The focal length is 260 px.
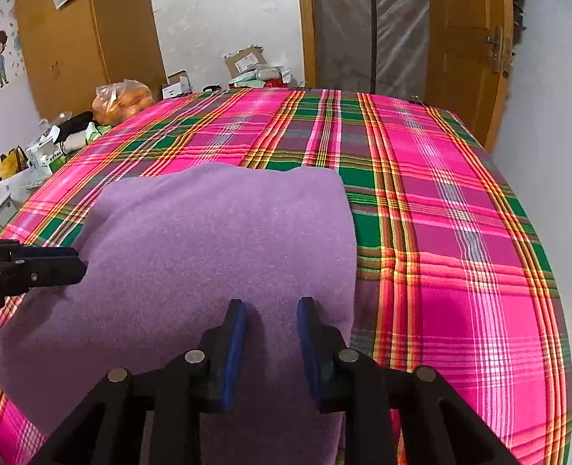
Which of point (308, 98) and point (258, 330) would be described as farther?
point (308, 98)

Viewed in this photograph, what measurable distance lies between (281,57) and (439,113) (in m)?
1.222

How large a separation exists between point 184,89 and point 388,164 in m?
1.628

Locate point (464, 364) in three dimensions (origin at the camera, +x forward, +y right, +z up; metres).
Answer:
(0.110, 0.107, -0.076)

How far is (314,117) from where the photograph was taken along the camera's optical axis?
0.380 meters

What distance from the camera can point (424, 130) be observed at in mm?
346

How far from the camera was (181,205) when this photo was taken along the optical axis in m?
0.165

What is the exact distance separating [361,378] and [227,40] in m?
1.732

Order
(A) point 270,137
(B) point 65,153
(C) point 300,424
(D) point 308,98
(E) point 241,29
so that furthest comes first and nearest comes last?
(E) point 241,29 → (B) point 65,153 → (D) point 308,98 → (A) point 270,137 → (C) point 300,424

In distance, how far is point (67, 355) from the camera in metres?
0.094

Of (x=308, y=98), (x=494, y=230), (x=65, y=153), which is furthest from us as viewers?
(x=65, y=153)

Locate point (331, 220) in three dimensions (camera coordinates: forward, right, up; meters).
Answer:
(0.158, 0.028, 0.007)

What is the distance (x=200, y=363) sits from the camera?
0.070 m

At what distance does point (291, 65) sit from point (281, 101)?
1147 mm

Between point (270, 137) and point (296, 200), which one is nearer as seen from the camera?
point (296, 200)

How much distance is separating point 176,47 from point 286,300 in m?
1.848

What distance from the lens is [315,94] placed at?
0.488 metres

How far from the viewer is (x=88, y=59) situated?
809mm

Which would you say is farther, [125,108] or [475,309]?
[125,108]

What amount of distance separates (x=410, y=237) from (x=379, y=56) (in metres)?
1.795

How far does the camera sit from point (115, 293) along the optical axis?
0.122 meters

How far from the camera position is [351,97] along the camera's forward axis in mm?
468

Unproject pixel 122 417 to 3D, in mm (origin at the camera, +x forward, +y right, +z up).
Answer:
(44, -42, -48)
